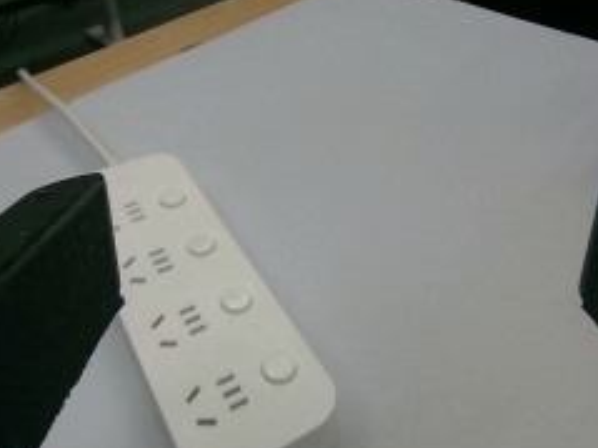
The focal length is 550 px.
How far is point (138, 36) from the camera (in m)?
0.57
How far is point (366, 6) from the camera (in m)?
0.59
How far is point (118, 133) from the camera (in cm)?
41.2
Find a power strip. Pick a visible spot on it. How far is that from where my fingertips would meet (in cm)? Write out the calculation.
Where the fingertips would meet: pixel (359, 235), depth ≈ 11.2 cm
Power strip: pixel (238, 379), depth ≈ 23.1 cm
Forward = object depth - fingertip depth = 23.1 - 11.2 = 11.9 cm
Right of the fingertips ≈ -4.0 cm
Down from the fingertips ≈ 6.3 cm
Distance = √(forward² + right² + down²) = √(11.9² + (-4.0)² + 6.3²) = 14.0 cm
